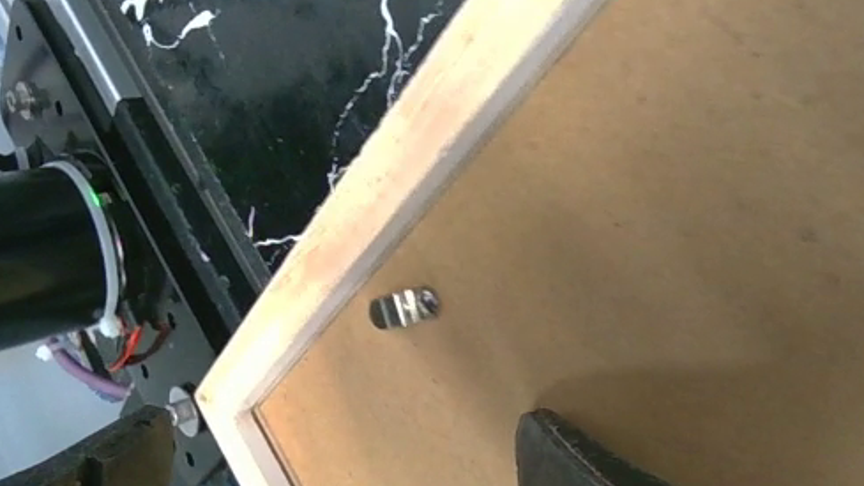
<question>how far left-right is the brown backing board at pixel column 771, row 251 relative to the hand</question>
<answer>7 cm right.</answer>
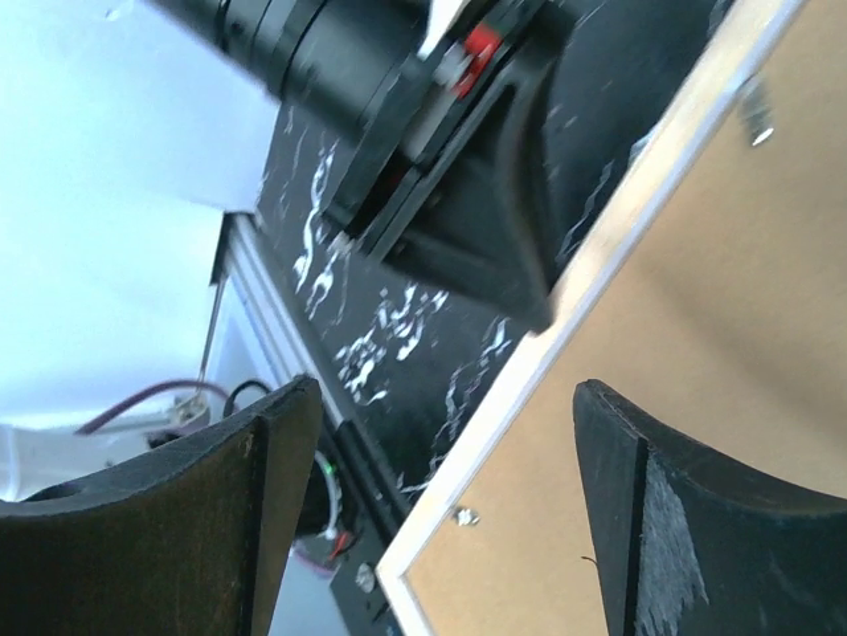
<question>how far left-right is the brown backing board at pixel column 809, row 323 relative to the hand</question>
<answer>12 cm right.</answer>
